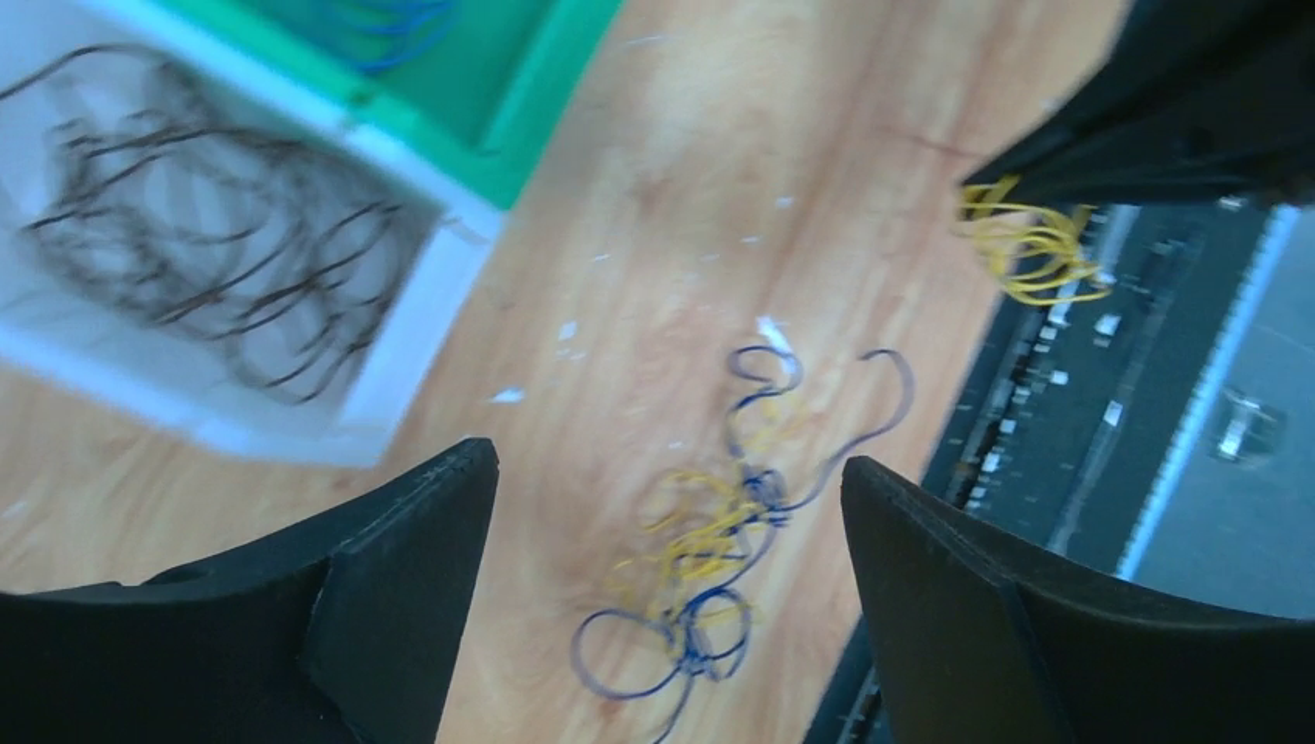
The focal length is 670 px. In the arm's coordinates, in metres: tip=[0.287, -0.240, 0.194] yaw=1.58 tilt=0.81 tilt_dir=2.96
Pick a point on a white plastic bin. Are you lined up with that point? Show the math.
White plastic bin: pixel (148, 371)
Going straight down, the gripper lands at: (595, 386)
Error right in the picture ≈ -0.154 m
Error up in the picture ≈ 0.012 m
Picture right, in the arm's axes = (cos(yaw), sin(yaw)) = (cos(1.58), sin(1.58)) = (-0.009, 1.000)
Picture up, in the arm's axes = (-sin(yaw), cos(yaw)) = (-1.000, -0.009)
Move = error right * picture right + error up * picture up = -0.154 * (-0.009, 1.000) + 0.012 * (-1.000, -0.009) = (-0.011, -0.154) m
New position = tip + move = (0.287, -0.240) + (-0.011, -0.154) = (0.276, -0.394) m
Distance to move = sqrt((-0.011)^2 + (-0.154)^2) = 0.154 m
Lined up (within 0.02 m)? 0.154 >= 0.02, so no
